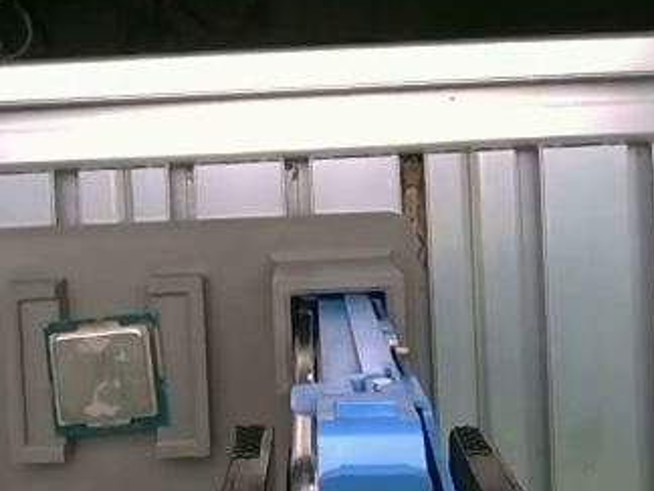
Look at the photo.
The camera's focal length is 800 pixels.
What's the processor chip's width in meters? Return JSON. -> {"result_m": 0.037}
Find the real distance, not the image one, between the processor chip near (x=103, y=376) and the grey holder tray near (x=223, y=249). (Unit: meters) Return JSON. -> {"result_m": 0.055}
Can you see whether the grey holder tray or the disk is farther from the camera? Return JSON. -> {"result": "grey holder tray"}
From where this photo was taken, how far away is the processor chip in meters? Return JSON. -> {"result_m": 0.256}
